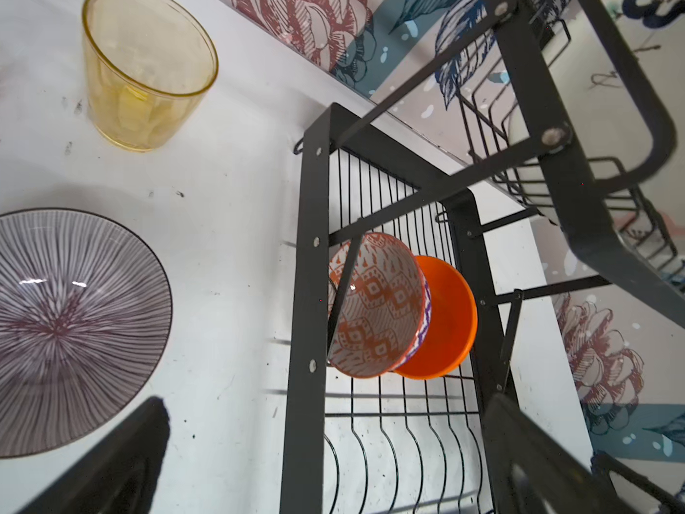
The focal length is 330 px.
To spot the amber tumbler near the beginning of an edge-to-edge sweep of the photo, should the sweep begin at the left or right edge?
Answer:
left
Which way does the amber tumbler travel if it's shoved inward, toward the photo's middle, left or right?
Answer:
right
